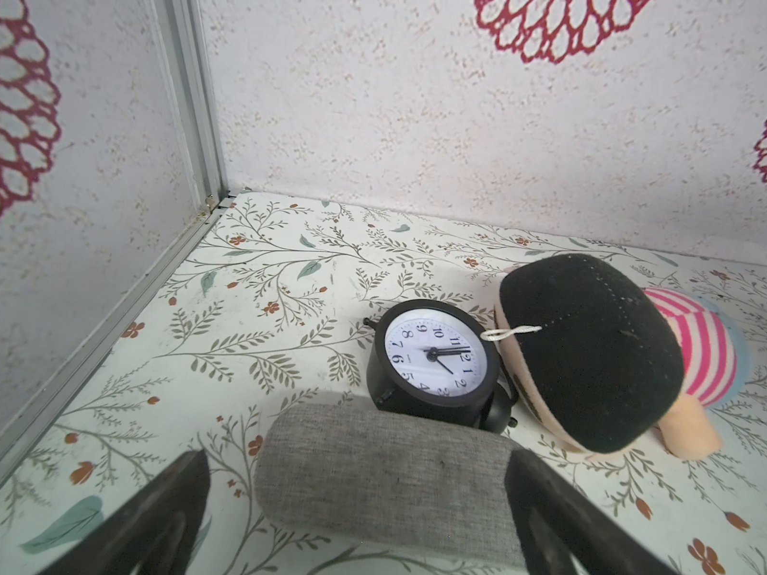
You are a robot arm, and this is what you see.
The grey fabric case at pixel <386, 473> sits 165 mm from the camera.
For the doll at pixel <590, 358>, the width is 95 mm.
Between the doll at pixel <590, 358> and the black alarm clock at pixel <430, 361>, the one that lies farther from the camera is the black alarm clock.
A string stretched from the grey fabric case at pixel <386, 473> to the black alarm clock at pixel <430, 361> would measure 74 mm.
